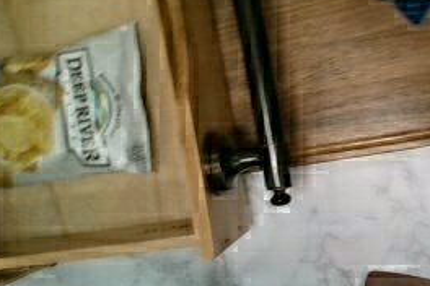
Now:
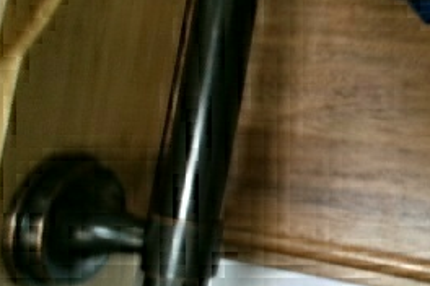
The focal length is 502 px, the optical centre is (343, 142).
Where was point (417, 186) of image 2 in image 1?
[366, 101]
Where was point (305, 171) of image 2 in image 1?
[310, 112]
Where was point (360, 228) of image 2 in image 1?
[346, 131]
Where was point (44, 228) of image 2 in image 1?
[220, 163]
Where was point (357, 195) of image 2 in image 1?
[339, 115]
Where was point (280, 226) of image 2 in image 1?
[307, 143]
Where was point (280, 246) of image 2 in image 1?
[310, 152]
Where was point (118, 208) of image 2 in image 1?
[237, 150]
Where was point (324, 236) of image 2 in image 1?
[330, 140]
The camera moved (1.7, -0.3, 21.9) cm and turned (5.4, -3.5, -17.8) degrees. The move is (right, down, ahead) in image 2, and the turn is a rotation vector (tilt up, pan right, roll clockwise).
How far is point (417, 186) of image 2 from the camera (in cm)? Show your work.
Match in image 1: (366, 101)
Lens distortion: small
Without the rotation = (366, 101) rotated by (-5.4, 3.5, 17.8) degrees = (400, 161)
Parallax in y = 161 - 186 = -25 px
Pixels from centre = 161 - 142 = 19 px
Depth = (focal length × move down - pixels from centre × move ahead) / parallax = (502 × (-0.3) - 19 × 21.9) / (-25) = (-150.6 - 416.1) / (-25) = -566.7 / (-25) = 22.7 cm
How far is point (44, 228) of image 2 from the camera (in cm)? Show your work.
Match in image 1: (220, 163)
Lens distortion: small
Without the rotation = (220, 163) rotated by (-5.4, 3.5, 17.8) degrees = (243, 176)
Parallax in x = 243 - 44 = 199 px
Pixels from centre = 243 - 343 = -100 px
Depth = (focal length × move right - pixels from centre × move ahead) / parallax = (502 × 1.7 - (-100) × 21.9) / 199 = (853.4 - (-2190)) / 199 = 3043.4 / 199 = 15.3 cm
